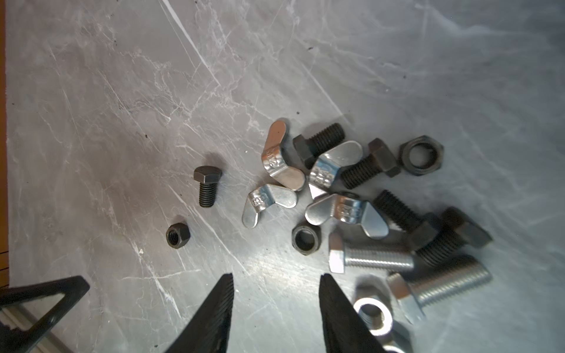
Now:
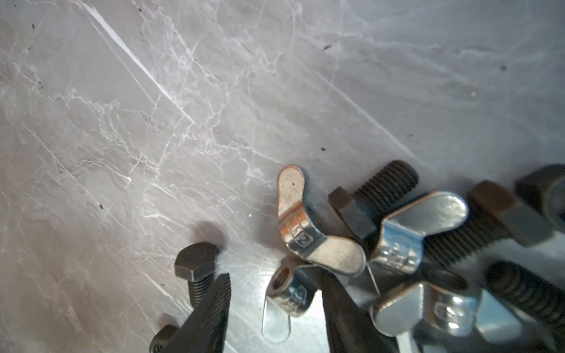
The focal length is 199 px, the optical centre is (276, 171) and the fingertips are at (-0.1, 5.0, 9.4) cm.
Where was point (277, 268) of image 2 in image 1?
[256, 186]
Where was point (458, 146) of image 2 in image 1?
[373, 120]
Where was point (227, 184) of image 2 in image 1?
[234, 129]
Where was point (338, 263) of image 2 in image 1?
[290, 183]
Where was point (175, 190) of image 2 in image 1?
[200, 129]
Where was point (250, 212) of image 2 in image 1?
[247, 149]
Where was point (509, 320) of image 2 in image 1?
[380, 222]
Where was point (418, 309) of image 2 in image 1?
[331, 210]
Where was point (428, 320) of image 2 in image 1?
[336, 216]
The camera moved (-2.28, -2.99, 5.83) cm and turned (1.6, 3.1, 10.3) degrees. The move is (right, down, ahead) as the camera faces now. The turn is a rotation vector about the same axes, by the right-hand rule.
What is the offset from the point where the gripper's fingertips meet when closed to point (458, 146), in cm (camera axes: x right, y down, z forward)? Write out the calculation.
In image 1: (373, 120)
Lens distortion: small
Without the rotation = (373, 120) rotated by (-1.6, -3.1, -10.3) degrees = (350, 112)
Disparity in x = 350 − 458 = -108 px
Pixels from centre = 350 − 276 = 74 px
Depth = (focal length × move right − pixels from centre × move ahead) ÷ disparity = (199 × (-2.28) − 74 × 5.83) ÷ (-108) = (-453.72 − 431.42) ÷ (-108) = -885.14 ÷ (-108) = 8.2 cm
Right of the camera = (x − centre x) × depth ÷ focal length = (458 − 276) × 8.2 ÷ 199 = 7.5 cm
Down from the camera = (y − centre y) × depth ÷ focal length = (146 − 171) × 8.2 ÷ 199 = -1.0 cm
From the fingertips = (right, down, depth) − fingertips = (7.5, -1.0, 8.2) − (-0.1, 5.0, 9.4) = (7.6, -6.0, -1.2) cm
Would the fingertips close on that exact spot? no
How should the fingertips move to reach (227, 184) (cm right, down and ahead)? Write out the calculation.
In image 1: (234, 129)
Lens distortion: small, but non-square pixels can throw off triangulation
Estimated depth ≈ 12.0 cm
Right of the camera = (x − centre x) × depth ÷ focal length = (227 − 276) × 12.0 ÷ 199 = -3.0 cm
Down from the camera = (y − centre y) × depth ÷ focal length = (184 − 171) × 12.0 ÷ 199 = 0.8 cm
From the fingertips = (right, down, depth) − fingertips = (-3.0, 0.8, 12.0) − (-0.1, 5.0, 9.4) = (-2.9, -4.2, 2.6) cm
Would the fingertips close on that exact spot? no
